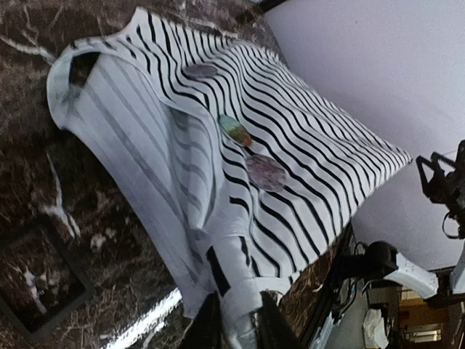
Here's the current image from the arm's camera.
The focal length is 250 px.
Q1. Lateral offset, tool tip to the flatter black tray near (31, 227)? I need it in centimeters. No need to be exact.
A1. 15 cm left

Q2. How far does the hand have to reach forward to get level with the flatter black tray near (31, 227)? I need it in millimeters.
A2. About 49 mm

